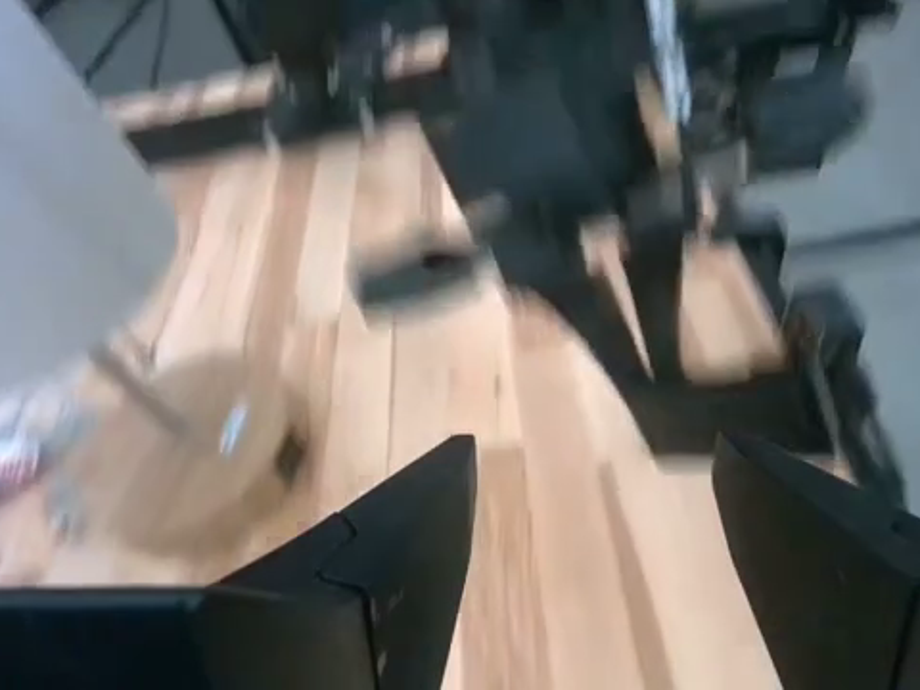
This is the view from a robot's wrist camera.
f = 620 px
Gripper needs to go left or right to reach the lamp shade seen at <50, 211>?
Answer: Pretty sure it's left.
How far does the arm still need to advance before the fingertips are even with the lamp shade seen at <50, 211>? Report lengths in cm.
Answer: Approximately 14.5 cm.
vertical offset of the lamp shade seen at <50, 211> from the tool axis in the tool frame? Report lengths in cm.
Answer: It's 2.5 cm up in the gripper's frame.
